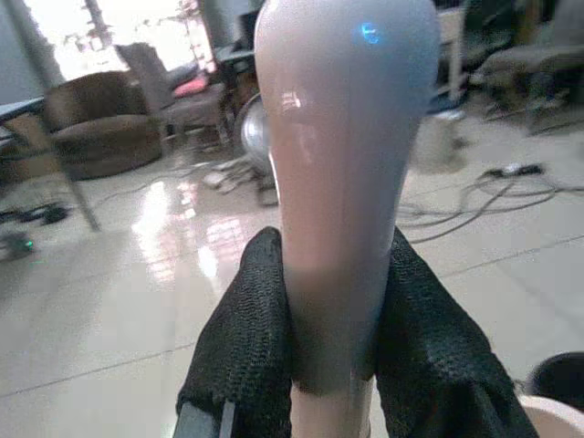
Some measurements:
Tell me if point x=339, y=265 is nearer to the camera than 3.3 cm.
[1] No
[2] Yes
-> 1
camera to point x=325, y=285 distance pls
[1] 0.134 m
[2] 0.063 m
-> 2
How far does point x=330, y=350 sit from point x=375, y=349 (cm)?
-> 1.1 cm
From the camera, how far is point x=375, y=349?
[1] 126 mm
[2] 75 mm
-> 2
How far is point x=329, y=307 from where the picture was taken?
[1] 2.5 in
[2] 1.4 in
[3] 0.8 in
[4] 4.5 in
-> 1
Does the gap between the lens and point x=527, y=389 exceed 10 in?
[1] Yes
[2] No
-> 1
